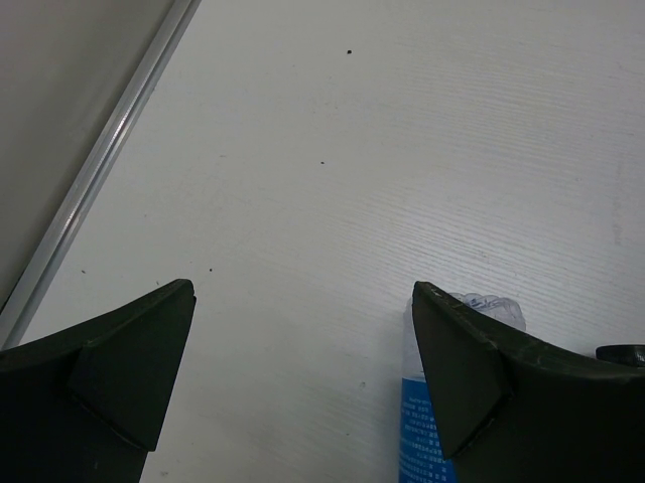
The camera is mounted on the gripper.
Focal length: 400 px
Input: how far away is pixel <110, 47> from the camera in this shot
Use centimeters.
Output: 38.3 centimeters
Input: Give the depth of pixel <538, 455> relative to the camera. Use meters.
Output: 0.066 meters
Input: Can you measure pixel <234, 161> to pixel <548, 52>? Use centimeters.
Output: 25.1 centimeters
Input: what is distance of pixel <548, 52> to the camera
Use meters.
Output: 0.290 meters
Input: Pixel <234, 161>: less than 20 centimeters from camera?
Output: Nope
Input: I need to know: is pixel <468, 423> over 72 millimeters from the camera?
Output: Yep
